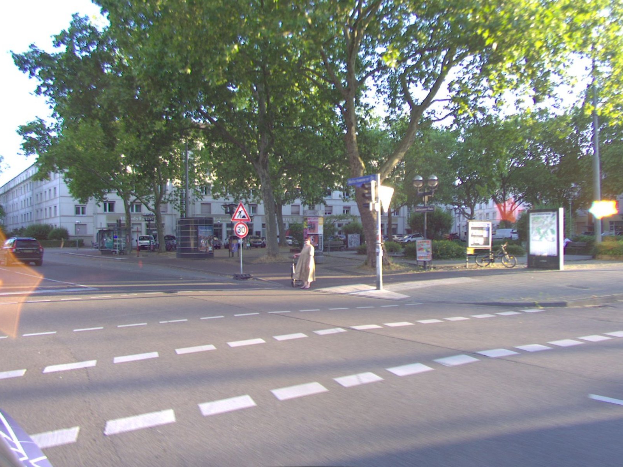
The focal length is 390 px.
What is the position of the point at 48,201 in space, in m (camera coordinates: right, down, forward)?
(-45.16, -5.38, 67.21)

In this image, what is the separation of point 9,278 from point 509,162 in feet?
79.4

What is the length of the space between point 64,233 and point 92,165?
32.8m

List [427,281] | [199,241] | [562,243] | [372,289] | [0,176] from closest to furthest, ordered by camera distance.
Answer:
[372,289]
[427,281]
[562,243]
[199,241]
[0,176]

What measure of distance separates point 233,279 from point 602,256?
19.9 m

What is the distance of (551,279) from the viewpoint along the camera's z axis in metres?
12.7

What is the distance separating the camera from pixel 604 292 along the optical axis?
33.5 feet

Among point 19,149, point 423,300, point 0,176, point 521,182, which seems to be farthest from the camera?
point 0,176

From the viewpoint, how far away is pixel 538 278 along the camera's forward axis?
12828 millimetres

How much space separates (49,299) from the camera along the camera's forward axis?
10397mm

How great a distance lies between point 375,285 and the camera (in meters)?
12.3

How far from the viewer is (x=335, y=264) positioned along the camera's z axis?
66.8 ft

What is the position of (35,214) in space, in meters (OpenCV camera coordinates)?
(-55.02, -3.71, 77.95)

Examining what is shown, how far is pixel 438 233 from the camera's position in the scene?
36.2 metres

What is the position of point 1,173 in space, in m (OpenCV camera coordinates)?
(-55.81, -10.53, 70.35)

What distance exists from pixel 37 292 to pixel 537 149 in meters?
60.7

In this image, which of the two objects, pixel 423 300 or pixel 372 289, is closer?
pixel 423 300

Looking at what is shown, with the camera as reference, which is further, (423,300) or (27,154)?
(27,154)

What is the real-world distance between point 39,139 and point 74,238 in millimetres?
38757

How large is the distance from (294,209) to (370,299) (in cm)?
5823

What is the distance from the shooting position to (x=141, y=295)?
35.2ft

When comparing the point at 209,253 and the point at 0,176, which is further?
the point at 0,176

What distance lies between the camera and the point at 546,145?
50.4 m
